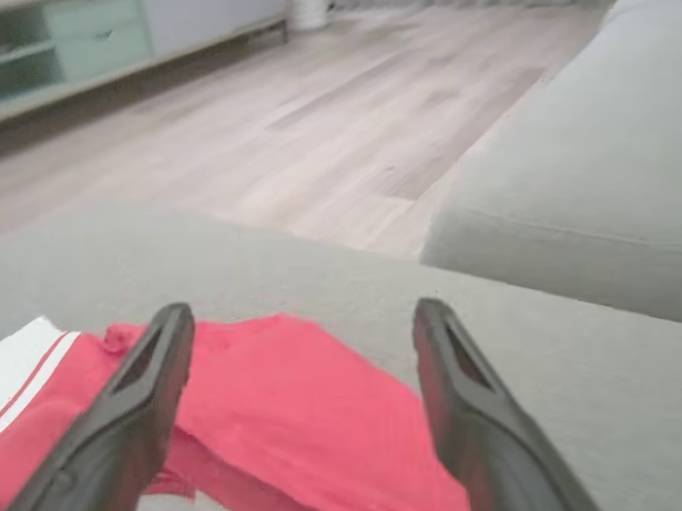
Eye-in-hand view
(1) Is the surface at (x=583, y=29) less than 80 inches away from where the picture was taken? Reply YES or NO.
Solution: NO
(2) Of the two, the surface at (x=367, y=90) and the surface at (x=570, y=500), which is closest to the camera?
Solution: the surface at (x=570, y=500)
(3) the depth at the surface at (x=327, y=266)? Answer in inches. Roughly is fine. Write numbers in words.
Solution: eighteen inches
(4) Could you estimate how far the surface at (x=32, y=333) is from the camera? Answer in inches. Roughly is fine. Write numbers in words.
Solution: fifteen inches
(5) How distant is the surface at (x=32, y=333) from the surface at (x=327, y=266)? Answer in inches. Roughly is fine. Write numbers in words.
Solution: nine inches
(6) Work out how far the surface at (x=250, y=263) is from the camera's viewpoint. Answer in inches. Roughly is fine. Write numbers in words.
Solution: eighteen inches
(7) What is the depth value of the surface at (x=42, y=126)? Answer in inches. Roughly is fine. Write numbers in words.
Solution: eighty-seven inches
